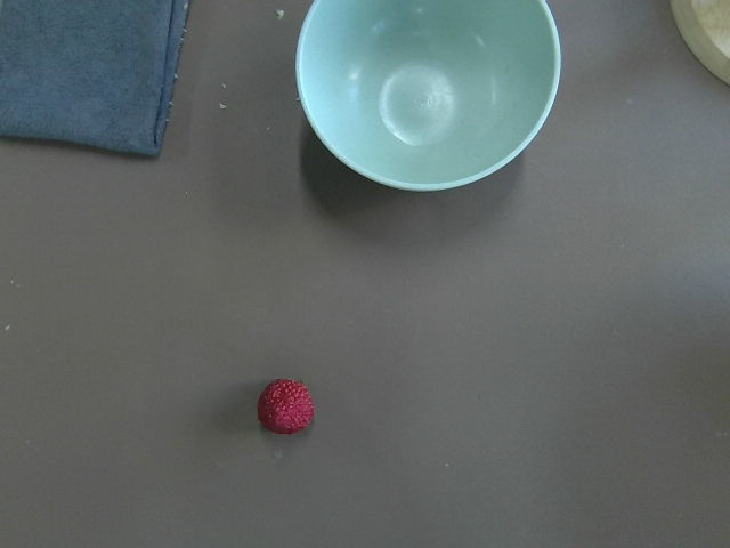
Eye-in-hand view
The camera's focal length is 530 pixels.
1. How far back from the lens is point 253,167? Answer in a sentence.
The camera is 33.2 cm from point 253,167.
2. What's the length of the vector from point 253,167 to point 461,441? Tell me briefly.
About 20.9 cm.
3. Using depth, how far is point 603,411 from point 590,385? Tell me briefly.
Around 1.7 cm.
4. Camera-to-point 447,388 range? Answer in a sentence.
I'd estimate 31.3 cm.
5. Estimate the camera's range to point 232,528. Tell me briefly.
Depth: 31.5 cm.
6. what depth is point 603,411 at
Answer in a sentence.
It's roughly 30.5 cm from the lens.
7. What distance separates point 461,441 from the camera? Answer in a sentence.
The depth is 31.0 cm.
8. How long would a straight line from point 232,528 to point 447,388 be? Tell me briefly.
Straight line: 15.3 cm.
